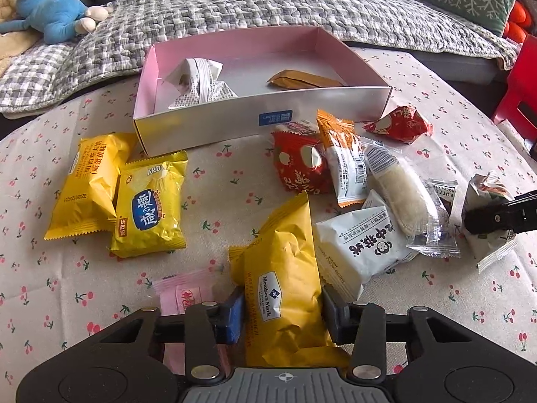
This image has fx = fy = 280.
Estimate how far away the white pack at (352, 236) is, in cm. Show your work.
Physical size ~ 4.9 cm
Endpoints: (340, 214), (374, 276)
Size in pixels = sqrt((374 - 340)**2 + (276 - 214)**2) = 71 px
Depth = focal length * physical size / size in pixels = 280 * 4.9 / 71 = 19.3 cm
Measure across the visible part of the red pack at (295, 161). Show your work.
Physical size ~ 4.0 cm
Endpoints: (273, 163), (326, 160)
Size in pixels = sqrt((326 - 273)**2 + (163 - 160)**2) = 53 px
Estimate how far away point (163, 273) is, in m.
0.18
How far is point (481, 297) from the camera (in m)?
0.18
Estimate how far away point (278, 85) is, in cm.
30.6
